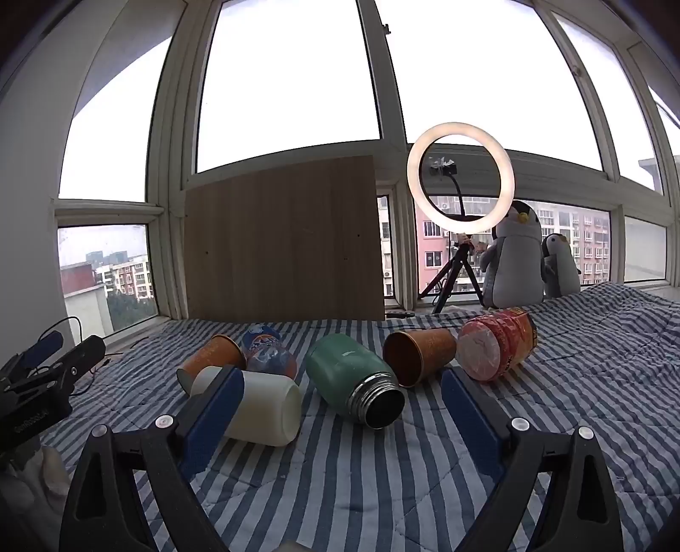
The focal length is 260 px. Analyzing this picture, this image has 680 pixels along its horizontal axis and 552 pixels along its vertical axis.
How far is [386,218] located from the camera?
68.2 cm

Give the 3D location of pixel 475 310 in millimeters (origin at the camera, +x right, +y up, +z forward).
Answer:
(341, -41, 605)

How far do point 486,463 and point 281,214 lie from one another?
63.9cm

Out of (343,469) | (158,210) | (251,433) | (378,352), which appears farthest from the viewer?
(158,210)

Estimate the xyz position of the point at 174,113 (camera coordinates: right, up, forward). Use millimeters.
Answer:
(-590, 641, 614)

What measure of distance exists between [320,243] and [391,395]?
44.7 centimetres

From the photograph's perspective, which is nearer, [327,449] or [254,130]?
[327,449]

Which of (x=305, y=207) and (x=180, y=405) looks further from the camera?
(x=305, y=207)

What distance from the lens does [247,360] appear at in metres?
0.33

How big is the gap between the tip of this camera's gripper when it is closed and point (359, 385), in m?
0.11

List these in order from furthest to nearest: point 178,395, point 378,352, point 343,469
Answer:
1. point 378,352
2. point 178,395
3. point 343,469

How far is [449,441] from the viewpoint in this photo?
20.2cm

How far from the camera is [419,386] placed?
1.014 ft

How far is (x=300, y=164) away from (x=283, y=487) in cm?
65.2

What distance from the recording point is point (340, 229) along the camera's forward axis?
1.974 feet

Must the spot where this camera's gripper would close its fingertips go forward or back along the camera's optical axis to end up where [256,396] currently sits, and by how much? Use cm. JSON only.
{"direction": "forward", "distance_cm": 8.4}

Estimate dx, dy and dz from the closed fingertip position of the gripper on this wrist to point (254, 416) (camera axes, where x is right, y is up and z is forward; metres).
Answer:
(-0.078, -0.072, 0.078)

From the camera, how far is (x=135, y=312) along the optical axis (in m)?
0.62

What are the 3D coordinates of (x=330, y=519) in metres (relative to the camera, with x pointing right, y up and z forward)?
(-0.008, -0.160, 0.136)

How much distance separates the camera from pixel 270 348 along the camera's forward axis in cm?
32.2

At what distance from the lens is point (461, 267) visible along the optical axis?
0.57 m

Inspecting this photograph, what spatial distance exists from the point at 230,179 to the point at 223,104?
1.054ft

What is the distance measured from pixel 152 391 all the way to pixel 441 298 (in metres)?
0.60

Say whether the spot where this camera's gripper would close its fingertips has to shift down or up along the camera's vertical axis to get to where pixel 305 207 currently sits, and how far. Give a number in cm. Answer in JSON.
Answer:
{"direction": "up", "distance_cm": 24.6}

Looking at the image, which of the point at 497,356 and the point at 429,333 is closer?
the point at 497,356

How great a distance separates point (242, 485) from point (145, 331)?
2.198 feet

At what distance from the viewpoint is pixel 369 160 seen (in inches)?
22.81
